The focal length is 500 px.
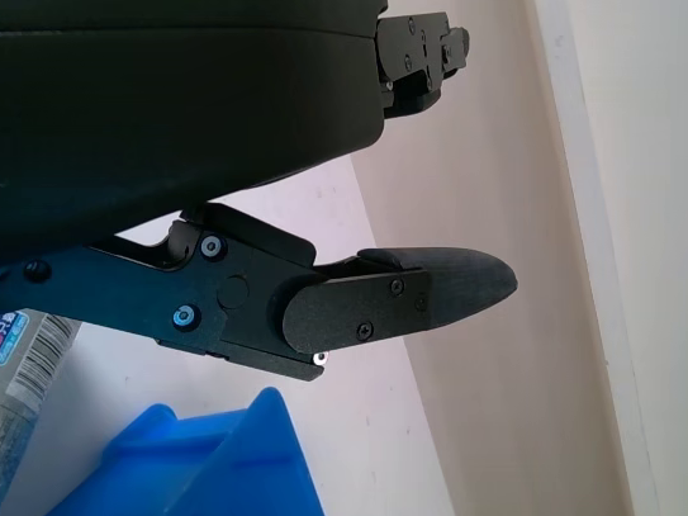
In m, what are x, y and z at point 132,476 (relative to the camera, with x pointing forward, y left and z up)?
(0.195, 0.083, -0.086)

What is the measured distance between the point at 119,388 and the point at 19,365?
0.12m

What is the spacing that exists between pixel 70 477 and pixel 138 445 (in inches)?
1.05

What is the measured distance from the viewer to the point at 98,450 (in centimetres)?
20.8

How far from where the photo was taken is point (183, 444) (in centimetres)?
19.5

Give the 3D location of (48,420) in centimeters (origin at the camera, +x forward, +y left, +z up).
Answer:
(18.9, 11.3, -6.2)

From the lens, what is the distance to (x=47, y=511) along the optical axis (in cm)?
18.6

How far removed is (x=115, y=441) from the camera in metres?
0.21

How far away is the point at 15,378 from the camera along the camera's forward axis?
4.31 inches

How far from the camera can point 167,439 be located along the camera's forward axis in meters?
0.20

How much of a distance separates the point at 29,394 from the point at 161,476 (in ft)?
0.30

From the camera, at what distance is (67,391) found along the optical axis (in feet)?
0.65

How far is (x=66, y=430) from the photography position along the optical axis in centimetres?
19.6

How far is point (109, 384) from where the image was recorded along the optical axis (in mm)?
216

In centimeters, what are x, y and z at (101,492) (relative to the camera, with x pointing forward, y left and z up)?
(18.9, 9.2, -8.9)
